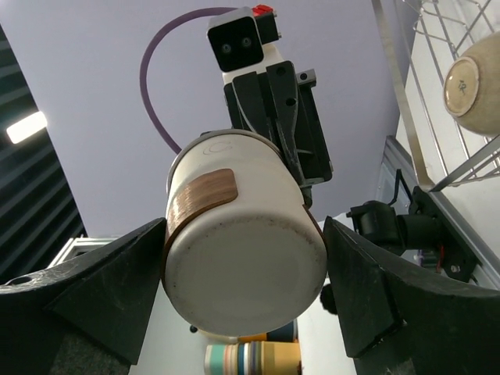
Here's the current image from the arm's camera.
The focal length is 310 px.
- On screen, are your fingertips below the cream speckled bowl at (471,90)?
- Yep.
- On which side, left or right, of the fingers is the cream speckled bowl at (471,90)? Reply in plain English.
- That's right.
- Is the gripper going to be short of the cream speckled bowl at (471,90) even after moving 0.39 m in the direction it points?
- Nope
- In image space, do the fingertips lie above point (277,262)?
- Yep.
